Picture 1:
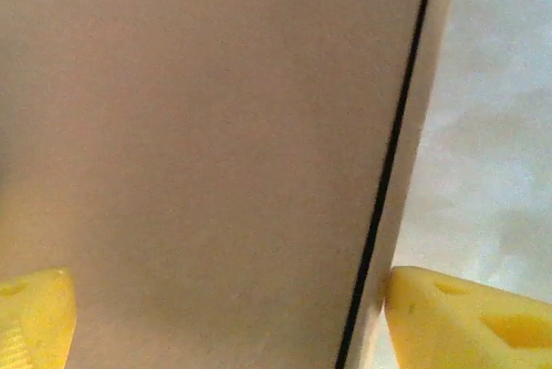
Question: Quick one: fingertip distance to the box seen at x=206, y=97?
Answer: Approx. 4.8 cm

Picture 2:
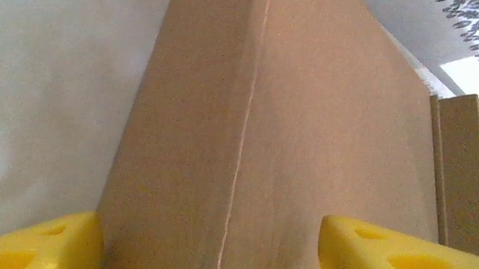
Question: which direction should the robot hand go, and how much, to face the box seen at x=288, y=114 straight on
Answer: 2.2 cm to the right and 2.3 cm up

